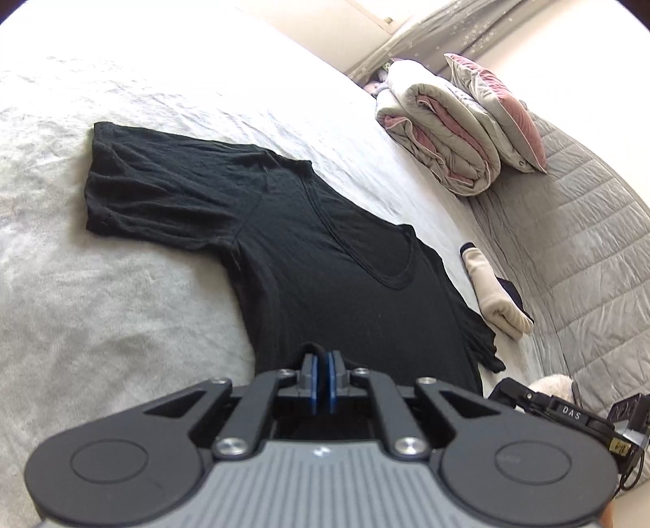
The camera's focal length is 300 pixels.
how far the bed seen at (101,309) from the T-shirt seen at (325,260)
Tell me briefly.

The distance is about 20.2 cm.

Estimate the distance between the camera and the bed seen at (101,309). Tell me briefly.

Approximately 13.5 cm.

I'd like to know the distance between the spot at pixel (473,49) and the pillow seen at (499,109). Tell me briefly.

approx 163.6 cm

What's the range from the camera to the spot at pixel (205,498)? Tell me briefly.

It's roughly 4.4 cm from the lens.

